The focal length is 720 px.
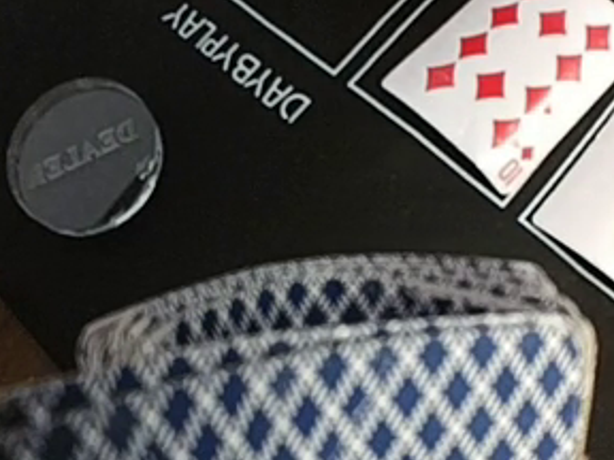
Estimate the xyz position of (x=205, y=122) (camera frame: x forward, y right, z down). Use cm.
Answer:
(25.9, -3.7, -3.9)

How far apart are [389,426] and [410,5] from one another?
22.9 cm

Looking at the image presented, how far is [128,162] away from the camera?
25.3 centimetres

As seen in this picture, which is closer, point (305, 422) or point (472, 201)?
point (305, 422)

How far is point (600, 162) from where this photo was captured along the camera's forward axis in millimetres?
229

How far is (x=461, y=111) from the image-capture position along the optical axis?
0.237 metres

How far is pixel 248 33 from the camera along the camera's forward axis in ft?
0.872

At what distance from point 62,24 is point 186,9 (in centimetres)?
5.4

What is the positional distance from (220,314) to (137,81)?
8.56 inches

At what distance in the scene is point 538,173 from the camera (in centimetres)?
23.4

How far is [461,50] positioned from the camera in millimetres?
244

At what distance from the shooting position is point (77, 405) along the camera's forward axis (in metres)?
0.045

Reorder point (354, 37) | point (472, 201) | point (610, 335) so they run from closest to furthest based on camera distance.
point (610, 335)
point (472, 201)
point (354, 37)

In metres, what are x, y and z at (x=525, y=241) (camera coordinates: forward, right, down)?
(0.229, 0.072, 0.004)

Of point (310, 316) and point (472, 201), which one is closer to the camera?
point (310, 316)

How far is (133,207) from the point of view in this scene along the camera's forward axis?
251mm

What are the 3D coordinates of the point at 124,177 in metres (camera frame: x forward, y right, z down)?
(0.252, -0.065, -0.019)

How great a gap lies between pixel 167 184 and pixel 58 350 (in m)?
0.072

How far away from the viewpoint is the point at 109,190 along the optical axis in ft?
0.824

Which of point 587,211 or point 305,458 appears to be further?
point 587,211

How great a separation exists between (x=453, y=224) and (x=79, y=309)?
13.4 cm

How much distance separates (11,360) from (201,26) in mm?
147

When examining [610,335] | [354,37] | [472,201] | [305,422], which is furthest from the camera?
[354,37]
